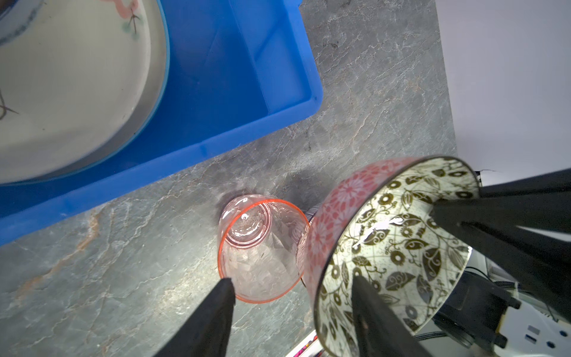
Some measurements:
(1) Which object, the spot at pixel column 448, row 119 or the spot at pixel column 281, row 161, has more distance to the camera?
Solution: Looks like the spot at pixel column 448, row 119.
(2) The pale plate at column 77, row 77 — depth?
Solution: About 14.9cm.
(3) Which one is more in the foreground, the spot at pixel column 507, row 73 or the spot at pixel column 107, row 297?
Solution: The spot at pixel column 107, row 297 sits closer.
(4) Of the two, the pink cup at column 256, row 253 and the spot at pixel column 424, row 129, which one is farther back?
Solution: The spot at pixel column 424, row 129 is further.
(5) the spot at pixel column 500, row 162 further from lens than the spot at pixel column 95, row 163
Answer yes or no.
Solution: Yes.
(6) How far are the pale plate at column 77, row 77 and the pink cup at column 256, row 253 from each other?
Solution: Around 22.7cm, point to point.
